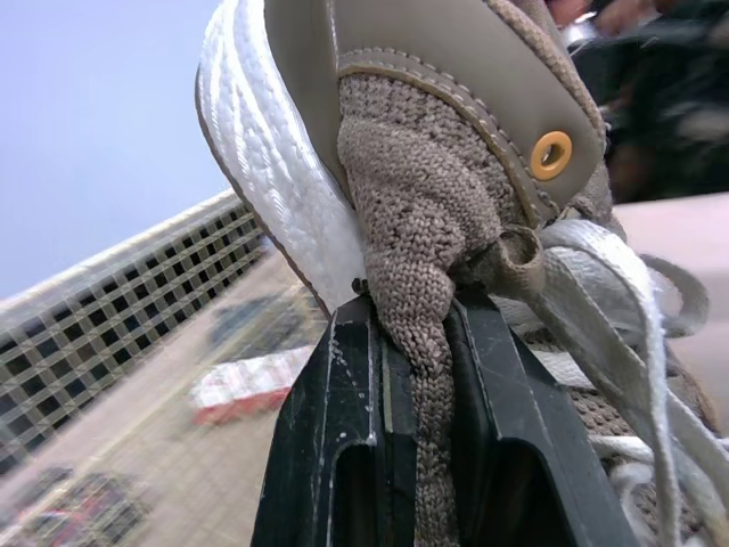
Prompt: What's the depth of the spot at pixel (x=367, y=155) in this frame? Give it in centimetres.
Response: The depth is 8.0cm.

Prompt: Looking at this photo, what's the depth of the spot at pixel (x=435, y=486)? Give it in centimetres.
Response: Maybe 6.7cm.

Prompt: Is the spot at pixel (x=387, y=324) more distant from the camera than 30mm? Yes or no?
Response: yes

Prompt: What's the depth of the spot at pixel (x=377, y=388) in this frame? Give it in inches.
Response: 2.4in, roughly.

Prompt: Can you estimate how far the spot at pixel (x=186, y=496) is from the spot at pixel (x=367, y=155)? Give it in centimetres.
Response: Approximately 36.8cm.

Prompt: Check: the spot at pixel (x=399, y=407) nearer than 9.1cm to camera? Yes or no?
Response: yes

